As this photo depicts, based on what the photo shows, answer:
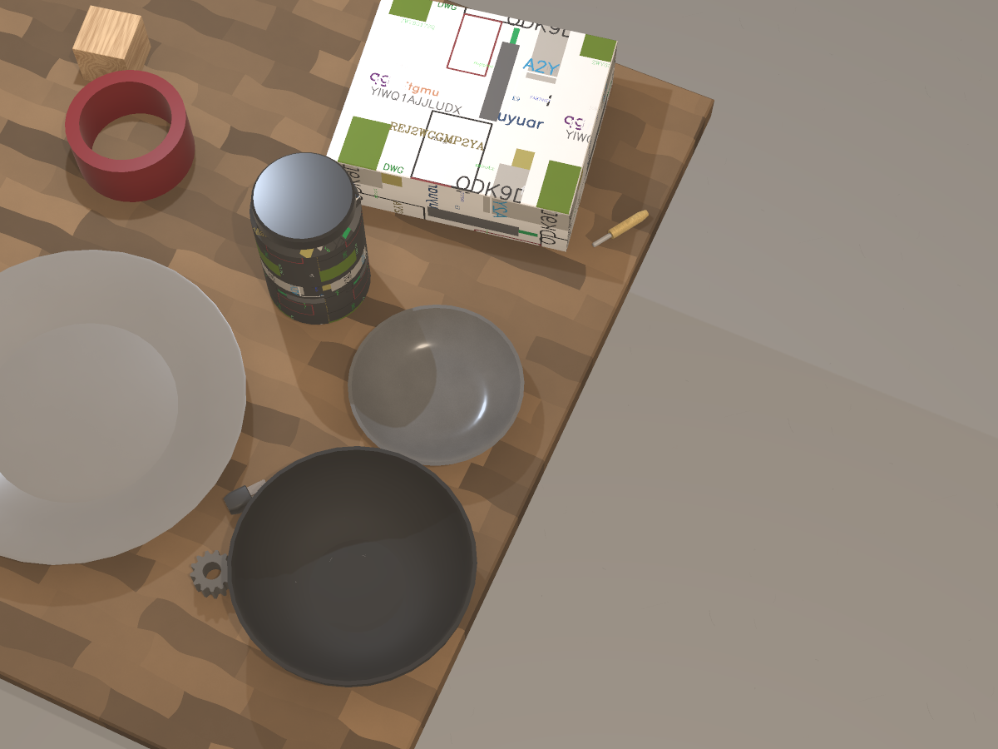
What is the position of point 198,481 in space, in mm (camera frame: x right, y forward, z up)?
(-230, 1295, -82)

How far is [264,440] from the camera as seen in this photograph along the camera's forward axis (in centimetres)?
133.1

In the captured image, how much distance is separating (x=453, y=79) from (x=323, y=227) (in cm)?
21.8

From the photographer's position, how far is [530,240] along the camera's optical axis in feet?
4.593

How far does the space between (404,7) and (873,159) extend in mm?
1148

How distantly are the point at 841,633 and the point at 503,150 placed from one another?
3.259ft

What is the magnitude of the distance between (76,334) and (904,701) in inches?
46.53

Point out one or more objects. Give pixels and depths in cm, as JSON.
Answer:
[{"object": "jar", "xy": [310, 237], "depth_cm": 124.8}, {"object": "cube", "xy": [111, 42], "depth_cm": 143.0}]

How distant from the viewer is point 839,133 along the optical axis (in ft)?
7.925

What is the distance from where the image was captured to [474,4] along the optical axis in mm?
2504

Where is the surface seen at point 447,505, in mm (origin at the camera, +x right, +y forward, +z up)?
(-38, 1262, -97)

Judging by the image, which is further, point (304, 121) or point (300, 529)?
point (304, 121)

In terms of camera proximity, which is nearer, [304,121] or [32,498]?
[32,498]

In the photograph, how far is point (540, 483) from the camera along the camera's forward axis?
2.193m

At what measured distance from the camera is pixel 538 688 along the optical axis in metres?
2.082

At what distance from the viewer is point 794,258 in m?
2.332

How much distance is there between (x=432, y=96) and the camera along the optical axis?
1.389m

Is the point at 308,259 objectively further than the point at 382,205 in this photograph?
No
